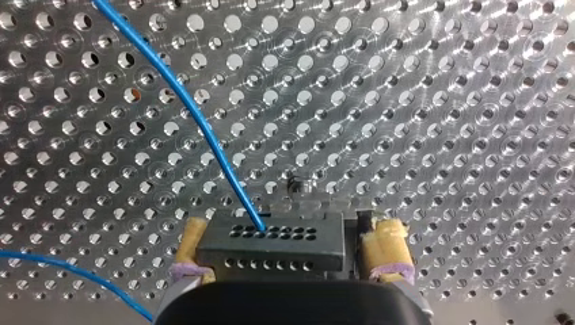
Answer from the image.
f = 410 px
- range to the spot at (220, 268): 12.5cm
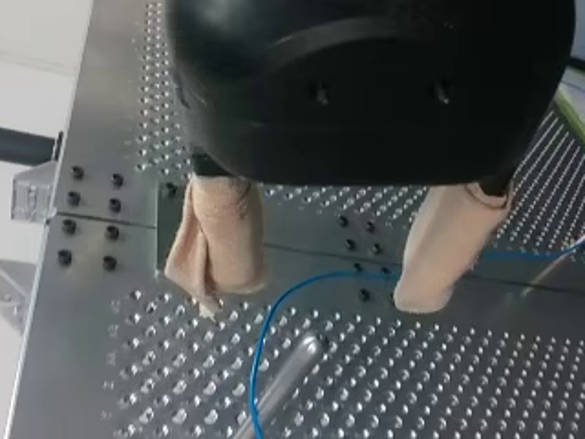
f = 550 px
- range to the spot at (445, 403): 43.5cm
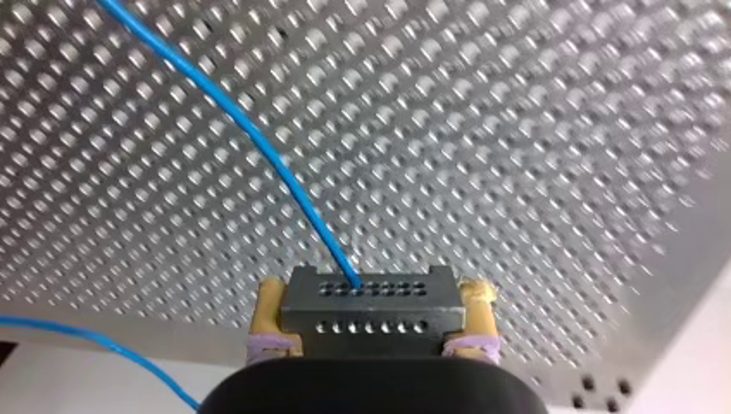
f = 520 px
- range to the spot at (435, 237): 32.6cm
